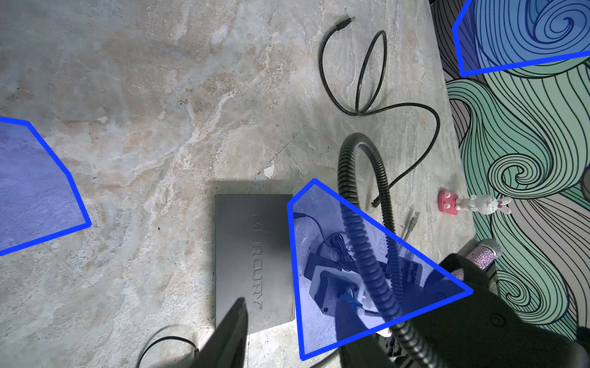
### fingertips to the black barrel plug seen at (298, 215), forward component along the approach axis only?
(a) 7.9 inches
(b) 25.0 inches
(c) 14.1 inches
(a) 7.9 inches

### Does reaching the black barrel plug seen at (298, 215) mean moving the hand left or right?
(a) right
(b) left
(a) right

